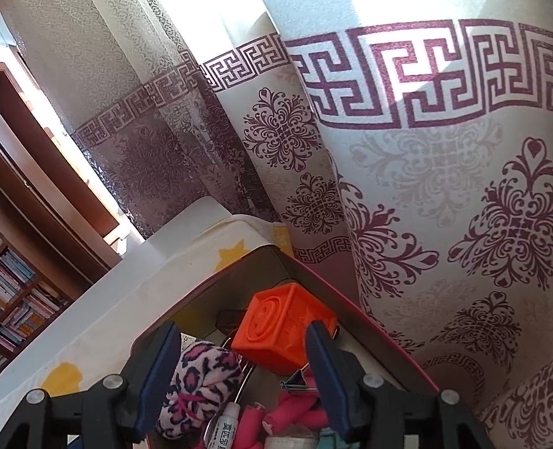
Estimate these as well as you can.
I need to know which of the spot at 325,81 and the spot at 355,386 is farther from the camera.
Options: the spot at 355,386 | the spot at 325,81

the spot at 325,81

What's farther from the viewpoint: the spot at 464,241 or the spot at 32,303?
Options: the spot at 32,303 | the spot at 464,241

the spot at 32,303

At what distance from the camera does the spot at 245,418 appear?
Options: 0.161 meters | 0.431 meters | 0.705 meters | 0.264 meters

0.161 meters

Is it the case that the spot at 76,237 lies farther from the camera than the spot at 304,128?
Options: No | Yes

Yes

